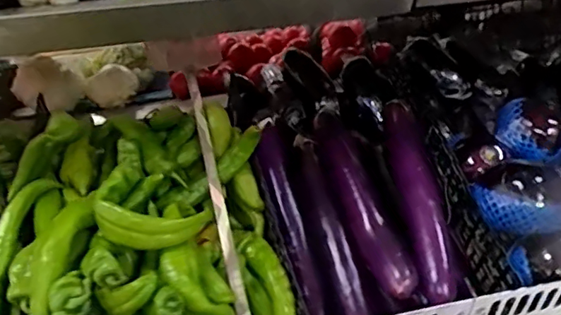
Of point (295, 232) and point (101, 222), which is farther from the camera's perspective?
point (295, 232)

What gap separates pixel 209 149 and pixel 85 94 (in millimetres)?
422

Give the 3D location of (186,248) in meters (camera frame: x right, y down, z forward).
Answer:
(-0.125, 0.121, 0.700)

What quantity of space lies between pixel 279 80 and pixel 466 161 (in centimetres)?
38.1

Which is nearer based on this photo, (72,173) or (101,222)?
(101,222)

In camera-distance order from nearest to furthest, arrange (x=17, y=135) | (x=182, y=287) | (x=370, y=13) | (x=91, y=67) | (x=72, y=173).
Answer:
(x=182, y=287) → (x=370, y=13) → (x=72, y=173) → (x=17, y=135) → (x=91, y=67)

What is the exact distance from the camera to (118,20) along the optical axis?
66.0cm

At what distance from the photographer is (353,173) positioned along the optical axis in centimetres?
82.7

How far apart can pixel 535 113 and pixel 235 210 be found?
0.549m

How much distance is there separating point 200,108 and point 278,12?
0.258 meters

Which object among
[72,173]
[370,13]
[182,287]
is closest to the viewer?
[182,287]

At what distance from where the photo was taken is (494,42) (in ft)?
3.980

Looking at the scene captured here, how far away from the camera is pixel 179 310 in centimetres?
64.4

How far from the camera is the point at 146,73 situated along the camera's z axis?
4.414 ft

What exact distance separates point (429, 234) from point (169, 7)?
18.86 inches

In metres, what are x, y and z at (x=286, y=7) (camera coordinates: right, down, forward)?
(0.008, -0.202, 0.711)

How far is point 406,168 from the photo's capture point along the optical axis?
842 millimetres

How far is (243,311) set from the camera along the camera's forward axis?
729mm

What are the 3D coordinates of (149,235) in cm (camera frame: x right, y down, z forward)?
(-16.9, 10.1, 68.1)

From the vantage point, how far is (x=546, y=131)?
91.3 cm

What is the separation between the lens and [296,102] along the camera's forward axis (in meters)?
1.006

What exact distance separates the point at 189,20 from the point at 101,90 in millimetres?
524
